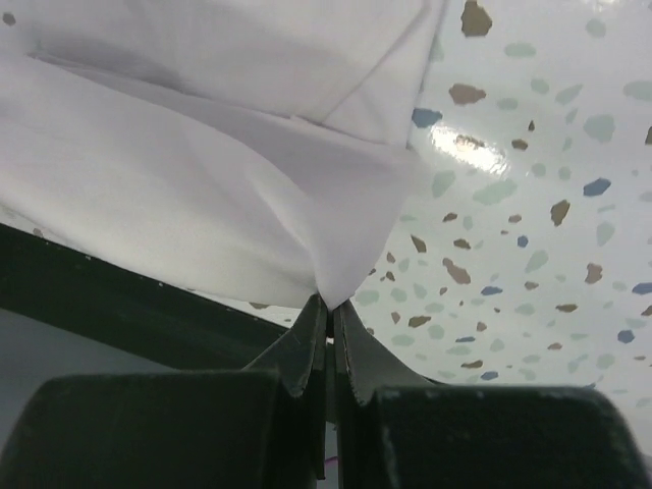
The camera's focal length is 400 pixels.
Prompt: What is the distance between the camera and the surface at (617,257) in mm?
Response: 283

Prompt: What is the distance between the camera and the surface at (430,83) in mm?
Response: 233

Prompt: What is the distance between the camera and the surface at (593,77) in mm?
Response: 220

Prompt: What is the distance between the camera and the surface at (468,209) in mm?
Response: 277

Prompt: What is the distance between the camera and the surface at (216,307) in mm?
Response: 365

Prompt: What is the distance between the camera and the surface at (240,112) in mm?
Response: 244

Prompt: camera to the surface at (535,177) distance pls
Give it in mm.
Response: 258

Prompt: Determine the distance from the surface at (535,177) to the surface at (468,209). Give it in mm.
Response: 46

